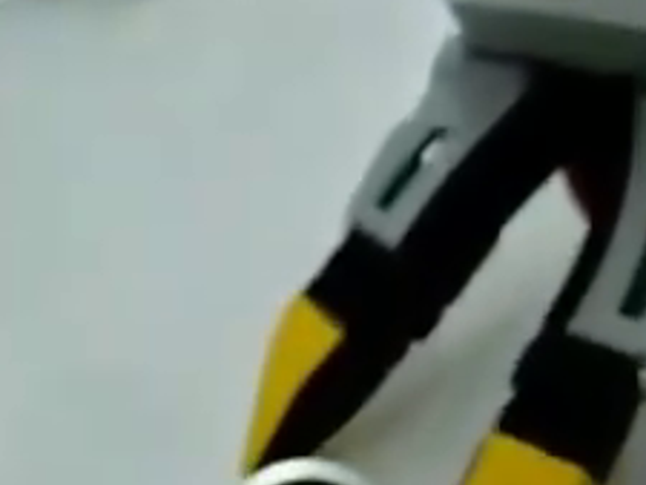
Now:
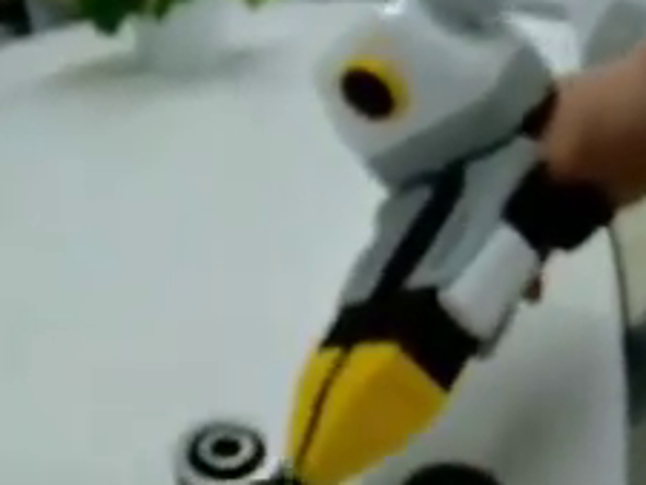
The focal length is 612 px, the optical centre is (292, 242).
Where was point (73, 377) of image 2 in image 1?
[56, 385]
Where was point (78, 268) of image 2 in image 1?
[65, 209]
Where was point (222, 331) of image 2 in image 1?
[275, 296]
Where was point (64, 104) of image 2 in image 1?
[54, 10]
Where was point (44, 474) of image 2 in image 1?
out of view
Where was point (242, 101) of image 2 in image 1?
out of view
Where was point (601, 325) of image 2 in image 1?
out of view
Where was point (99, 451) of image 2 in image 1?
out of view
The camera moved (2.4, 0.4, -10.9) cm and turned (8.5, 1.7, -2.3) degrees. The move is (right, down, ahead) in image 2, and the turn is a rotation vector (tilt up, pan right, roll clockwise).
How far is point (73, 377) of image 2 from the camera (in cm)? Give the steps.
Same point in image 1: (56, 385)
Lens distortion: too large to triangulate
Estimated depth ≈ 28.5 cm
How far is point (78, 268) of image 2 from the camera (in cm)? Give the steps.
Same point in image 1: (65, 209)
Lens distortion: too large to triangulate
Estimated depth ≈ 37.6 cm
